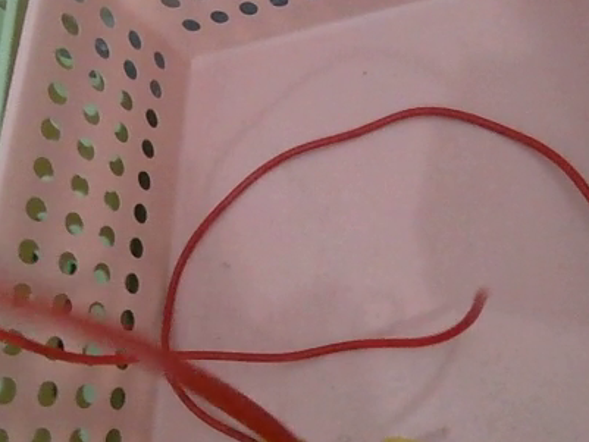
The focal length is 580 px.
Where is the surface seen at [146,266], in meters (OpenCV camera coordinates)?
(-0.061, 0.019, 0.242)

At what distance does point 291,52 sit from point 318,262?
3.93 inches

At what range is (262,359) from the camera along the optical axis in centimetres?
22.0

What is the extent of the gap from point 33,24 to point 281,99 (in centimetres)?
9.8

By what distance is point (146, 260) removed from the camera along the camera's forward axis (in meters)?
0.24

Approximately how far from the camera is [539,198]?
0.19 meters

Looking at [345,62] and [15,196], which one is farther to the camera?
[345,62]

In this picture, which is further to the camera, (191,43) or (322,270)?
(191,43)

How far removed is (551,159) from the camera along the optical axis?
19.2cm

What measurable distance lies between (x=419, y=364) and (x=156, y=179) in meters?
0.14

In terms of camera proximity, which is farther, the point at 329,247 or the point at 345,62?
the point at 345,62

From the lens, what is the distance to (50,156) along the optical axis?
0.687ft

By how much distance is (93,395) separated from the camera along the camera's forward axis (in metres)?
0.21

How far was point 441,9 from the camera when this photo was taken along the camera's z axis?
23.5 centimetres

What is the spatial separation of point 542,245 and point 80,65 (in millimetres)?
182

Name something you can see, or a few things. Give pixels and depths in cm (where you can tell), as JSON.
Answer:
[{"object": "red cable", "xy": [426, 112]}, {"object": "pink basket", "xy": [88, 122], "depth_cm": 23.0}]

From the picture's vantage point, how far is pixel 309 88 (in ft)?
0.83

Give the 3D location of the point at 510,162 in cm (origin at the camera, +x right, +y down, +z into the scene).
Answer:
(7.8, -2.1, 20.2)
